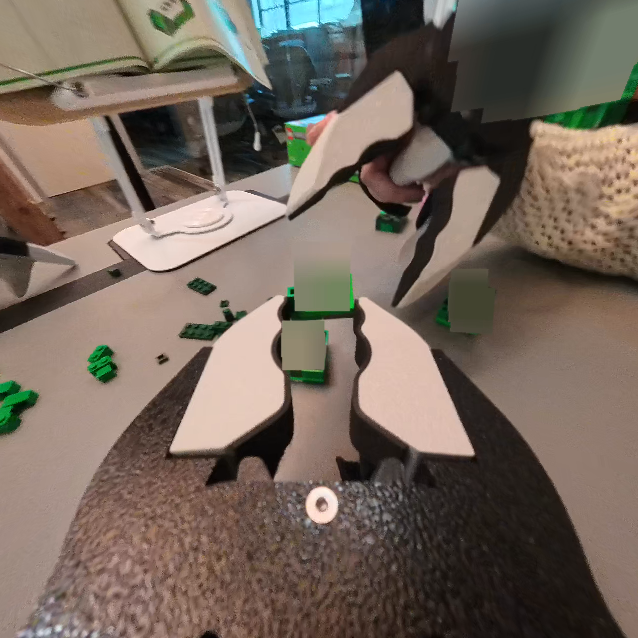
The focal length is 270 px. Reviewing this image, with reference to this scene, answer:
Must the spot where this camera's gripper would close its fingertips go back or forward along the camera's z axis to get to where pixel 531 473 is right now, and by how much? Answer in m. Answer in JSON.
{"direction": "back", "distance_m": 0.085}

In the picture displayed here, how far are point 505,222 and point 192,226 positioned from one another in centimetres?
38.7

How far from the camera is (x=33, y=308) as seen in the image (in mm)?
286

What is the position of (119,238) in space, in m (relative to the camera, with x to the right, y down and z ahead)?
(-0.289, -0.116, 0.387)

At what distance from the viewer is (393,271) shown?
295mm

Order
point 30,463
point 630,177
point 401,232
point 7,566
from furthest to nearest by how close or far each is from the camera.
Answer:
point 401,232, point 630,177, point 30,463, point 7,566

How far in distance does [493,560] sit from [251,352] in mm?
75

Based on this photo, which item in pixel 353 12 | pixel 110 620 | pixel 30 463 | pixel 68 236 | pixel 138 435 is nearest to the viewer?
pixel 110 620

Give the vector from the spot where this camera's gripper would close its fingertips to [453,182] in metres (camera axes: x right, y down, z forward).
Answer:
(0.074, -0.067, 0.005)

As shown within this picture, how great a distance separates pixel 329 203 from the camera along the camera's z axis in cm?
44.1

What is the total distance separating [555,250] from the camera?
0.25 metres

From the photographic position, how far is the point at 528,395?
18.3 cm

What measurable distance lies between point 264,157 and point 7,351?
3.29 m

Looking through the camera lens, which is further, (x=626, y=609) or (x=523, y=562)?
(x=626, y=609)

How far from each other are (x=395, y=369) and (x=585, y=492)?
0.495 ft

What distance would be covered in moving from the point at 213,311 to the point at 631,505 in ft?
1.02

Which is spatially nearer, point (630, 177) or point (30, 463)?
point (30, 463)

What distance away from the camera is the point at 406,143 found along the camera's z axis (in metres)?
0.17

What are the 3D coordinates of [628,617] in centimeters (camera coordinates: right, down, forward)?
(12.8, 12.3, 11.1)

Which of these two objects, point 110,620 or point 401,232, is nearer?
point 110,620

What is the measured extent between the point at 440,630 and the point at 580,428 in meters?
0.19

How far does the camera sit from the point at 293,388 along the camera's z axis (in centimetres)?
19.9

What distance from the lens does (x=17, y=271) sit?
0.956 feet

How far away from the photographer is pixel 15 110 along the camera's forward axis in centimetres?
21.6

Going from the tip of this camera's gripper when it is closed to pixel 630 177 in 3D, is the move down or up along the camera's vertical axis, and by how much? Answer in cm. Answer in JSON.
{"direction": "up", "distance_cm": 9.8}

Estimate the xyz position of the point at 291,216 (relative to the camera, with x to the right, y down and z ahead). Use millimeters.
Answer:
(-15, -56, 145)

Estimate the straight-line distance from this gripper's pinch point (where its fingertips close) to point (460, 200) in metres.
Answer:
0.10
